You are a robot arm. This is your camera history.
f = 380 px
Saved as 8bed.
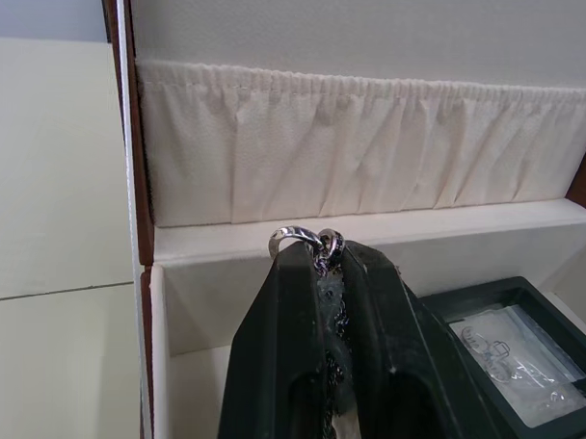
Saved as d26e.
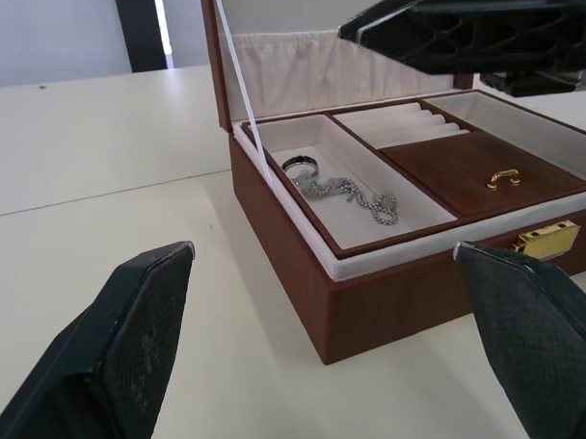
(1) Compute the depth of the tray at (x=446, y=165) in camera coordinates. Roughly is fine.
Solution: 220 mm from the camera.
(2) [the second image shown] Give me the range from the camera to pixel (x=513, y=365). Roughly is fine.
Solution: Depth: 77 mm.
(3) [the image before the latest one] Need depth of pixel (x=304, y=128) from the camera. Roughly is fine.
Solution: Its depth is about 148 mm.
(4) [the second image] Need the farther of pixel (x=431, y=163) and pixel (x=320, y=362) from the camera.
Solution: Pixel (x=431, y=163) is further.
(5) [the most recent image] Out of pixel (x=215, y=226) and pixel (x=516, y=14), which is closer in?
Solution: Should be pixel (x=516, y=14).
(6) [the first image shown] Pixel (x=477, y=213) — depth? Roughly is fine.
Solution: That's 190 mm.
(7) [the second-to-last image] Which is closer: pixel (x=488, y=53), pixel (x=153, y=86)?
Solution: Pretty sure it's pixel (x=153, y=86).
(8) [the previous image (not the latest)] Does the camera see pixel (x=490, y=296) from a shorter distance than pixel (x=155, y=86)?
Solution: no
